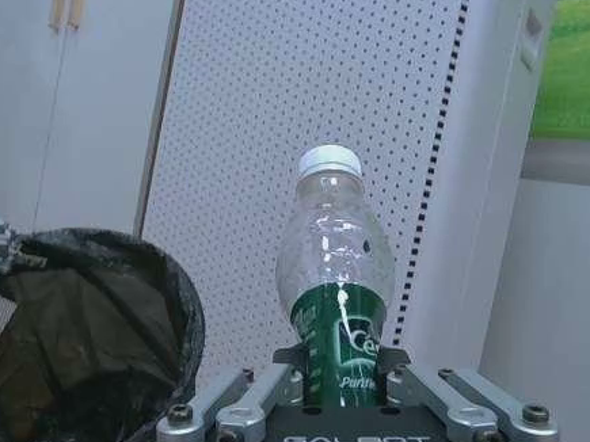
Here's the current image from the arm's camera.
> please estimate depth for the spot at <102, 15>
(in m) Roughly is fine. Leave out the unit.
1.17
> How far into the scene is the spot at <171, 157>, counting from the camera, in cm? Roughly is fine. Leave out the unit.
92
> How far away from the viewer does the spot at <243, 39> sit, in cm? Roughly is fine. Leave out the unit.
84
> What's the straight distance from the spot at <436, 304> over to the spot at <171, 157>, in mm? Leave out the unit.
520
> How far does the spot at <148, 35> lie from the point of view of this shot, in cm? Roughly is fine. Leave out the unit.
106
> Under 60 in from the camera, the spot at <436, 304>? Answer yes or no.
yes
